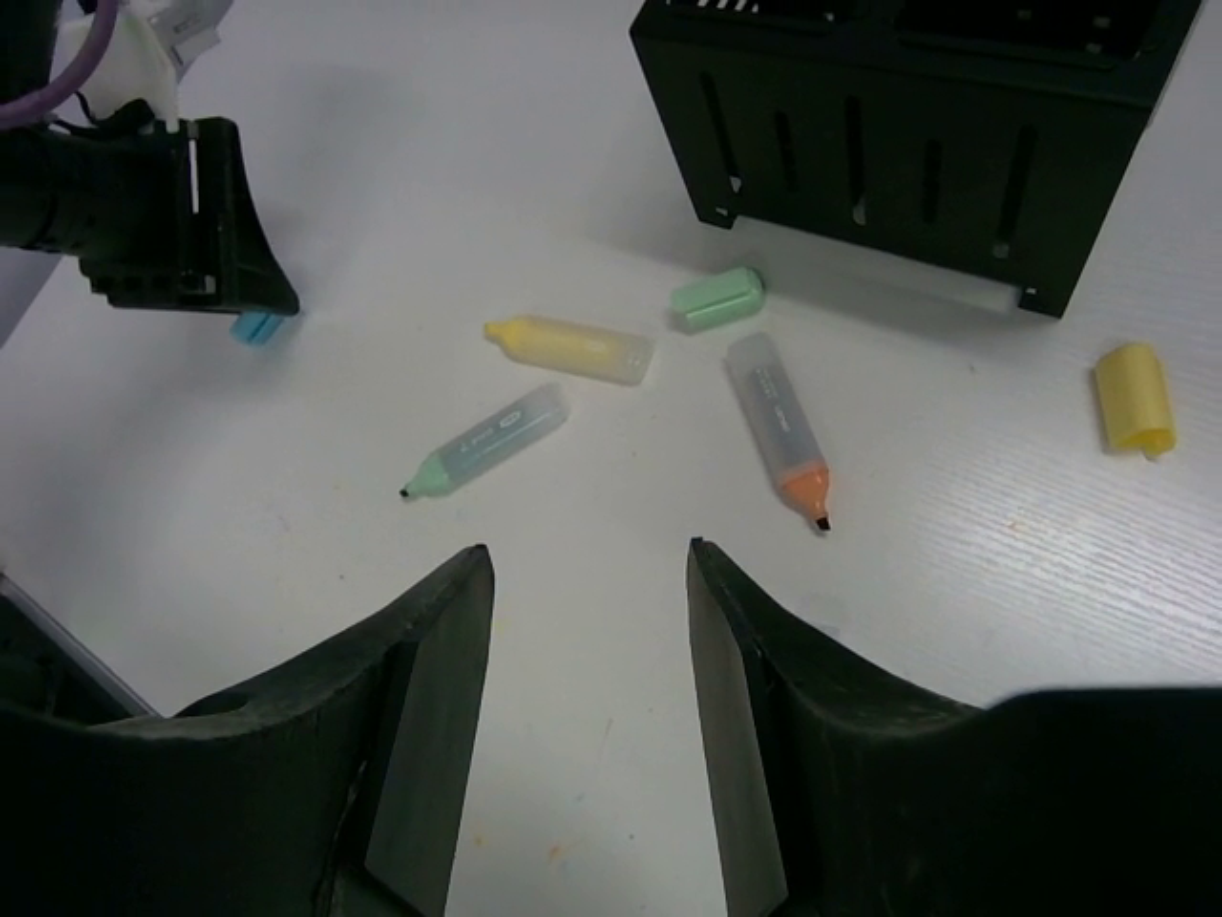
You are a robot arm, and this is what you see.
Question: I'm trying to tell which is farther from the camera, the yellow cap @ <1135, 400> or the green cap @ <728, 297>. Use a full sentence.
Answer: Between the yellow cap @ <1135, 400> and the green cap @ <728, 297>, the object deeper in the scene is the green cap.

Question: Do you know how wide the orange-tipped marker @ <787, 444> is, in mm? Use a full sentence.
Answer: Edge to edge, the orange-tipped marker @ <787, 444> spans 25 mm.

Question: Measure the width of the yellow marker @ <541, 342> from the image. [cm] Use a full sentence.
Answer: The yellow marker @ <541, 342> is roughly 2.7 cm across.

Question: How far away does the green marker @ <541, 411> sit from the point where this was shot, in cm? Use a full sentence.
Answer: The green marker @ <541, 411> has a depth from the camera of 39.7 cm.

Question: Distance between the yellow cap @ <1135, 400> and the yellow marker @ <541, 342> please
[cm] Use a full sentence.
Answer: The Euclidean distance from the yellow cap @ <1135, 400> to the yellow marker @ <541, 342> measures 27.4 cm.

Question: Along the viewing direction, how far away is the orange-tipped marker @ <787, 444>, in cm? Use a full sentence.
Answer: The orange-tipped marker @ <787, 444> sits 34.5 cm from the camera.

